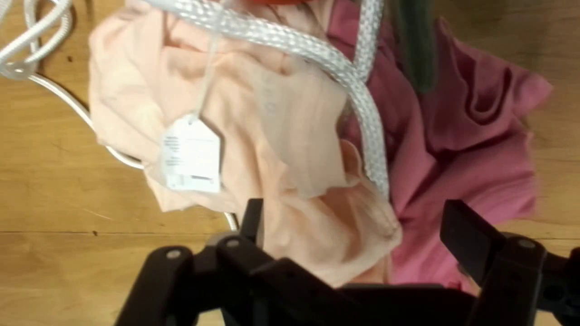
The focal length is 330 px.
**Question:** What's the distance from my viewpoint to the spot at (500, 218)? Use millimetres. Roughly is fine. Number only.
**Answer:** 210

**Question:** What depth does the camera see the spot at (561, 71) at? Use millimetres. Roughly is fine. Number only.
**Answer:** 210

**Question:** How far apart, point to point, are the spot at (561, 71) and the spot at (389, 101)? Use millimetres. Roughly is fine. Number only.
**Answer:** 109

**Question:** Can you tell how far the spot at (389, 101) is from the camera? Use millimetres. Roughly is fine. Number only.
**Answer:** 214

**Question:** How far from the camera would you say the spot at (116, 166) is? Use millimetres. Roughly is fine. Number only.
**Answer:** 298

